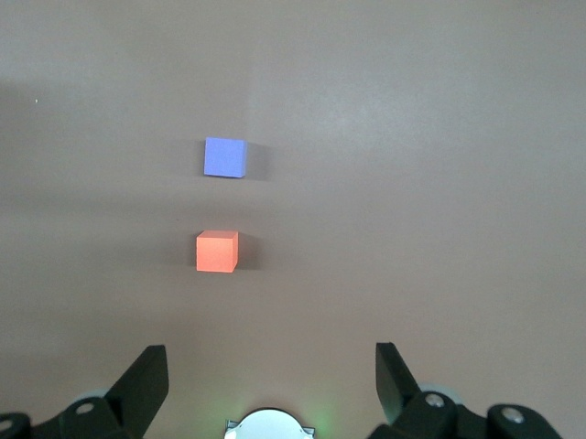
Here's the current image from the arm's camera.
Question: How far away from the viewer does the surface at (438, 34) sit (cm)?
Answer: 59.1 centimetres

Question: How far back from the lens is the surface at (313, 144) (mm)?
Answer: 629 millimetres

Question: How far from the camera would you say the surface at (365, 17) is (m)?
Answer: 0.587 metres

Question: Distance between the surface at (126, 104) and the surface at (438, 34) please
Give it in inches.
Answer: 21.6 inches

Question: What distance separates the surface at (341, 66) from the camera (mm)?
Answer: 602 millimetres

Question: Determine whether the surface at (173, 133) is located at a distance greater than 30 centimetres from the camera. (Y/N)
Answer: Y

